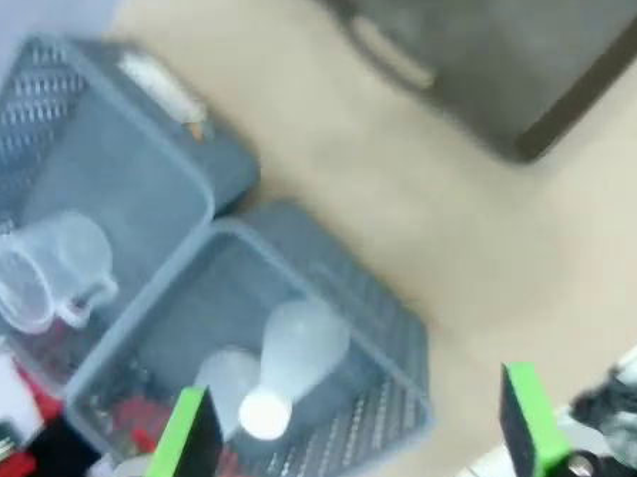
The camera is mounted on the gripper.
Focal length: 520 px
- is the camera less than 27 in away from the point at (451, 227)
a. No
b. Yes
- b
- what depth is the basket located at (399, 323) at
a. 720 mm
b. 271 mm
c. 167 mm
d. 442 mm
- d
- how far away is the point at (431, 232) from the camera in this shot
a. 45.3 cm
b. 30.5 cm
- a
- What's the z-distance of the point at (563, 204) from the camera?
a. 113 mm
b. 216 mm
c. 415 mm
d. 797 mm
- c
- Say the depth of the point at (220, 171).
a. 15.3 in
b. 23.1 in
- a
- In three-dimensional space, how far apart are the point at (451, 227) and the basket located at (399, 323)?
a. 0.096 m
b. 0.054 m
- a
